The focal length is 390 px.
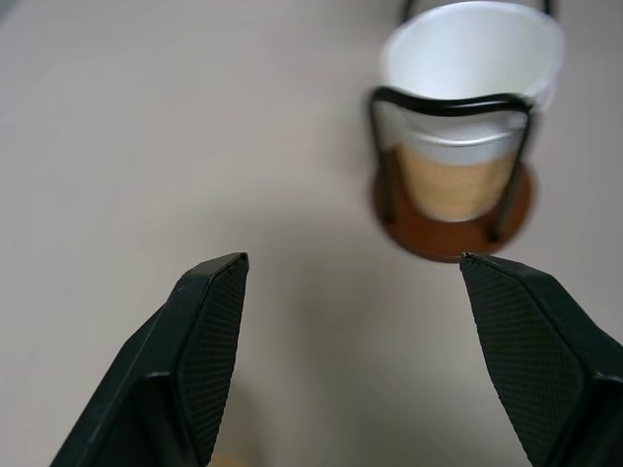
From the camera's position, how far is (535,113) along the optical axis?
15.7 centimetres

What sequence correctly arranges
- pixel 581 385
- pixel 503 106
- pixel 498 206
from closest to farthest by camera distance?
pixel 581 385 < pixel 503 106 < pixel 498 206

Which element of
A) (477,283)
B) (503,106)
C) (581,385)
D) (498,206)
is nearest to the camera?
(581,385)

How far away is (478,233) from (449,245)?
1.8cm

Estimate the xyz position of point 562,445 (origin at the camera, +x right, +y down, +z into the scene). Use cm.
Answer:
(4.2, 3.5, 6.3)

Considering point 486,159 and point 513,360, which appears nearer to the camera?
point 513,360

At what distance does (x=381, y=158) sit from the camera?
0.744 feet

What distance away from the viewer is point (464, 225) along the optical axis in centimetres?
23.1

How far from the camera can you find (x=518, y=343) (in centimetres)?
7.5

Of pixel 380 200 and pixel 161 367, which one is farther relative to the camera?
pixel 380 200

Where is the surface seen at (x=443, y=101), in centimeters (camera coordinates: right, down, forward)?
(5.1, -5.1, 15.0)

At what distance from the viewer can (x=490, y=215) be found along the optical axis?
228mm

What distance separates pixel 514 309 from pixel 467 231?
0.16 m

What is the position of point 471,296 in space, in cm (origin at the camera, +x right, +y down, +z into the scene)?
(4.1, 1.6, 9.9)

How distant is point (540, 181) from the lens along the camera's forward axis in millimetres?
237

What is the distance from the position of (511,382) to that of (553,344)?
1.7 cm

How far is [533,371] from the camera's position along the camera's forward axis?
0.07m

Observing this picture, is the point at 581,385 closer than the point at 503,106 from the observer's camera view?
Yes

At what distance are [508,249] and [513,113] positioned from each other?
0.09 meters

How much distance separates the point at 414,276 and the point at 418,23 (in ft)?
0.44

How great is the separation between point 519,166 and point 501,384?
0.14 meters

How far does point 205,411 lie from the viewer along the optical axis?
68mm

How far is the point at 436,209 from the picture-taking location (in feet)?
0.73
